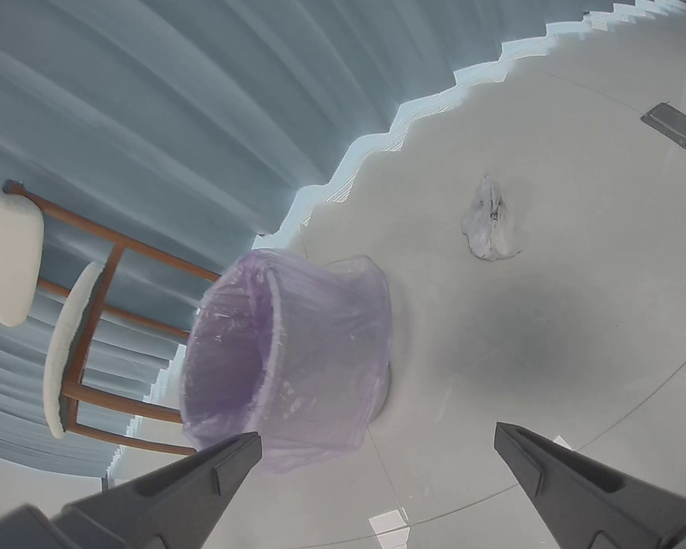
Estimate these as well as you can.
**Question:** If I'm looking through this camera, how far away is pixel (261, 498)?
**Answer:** 434 mm

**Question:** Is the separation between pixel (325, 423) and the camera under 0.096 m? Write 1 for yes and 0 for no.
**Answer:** 0

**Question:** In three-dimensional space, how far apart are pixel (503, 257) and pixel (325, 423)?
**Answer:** 330 mm

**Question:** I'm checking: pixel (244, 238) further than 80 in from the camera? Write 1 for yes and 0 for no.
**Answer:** 0

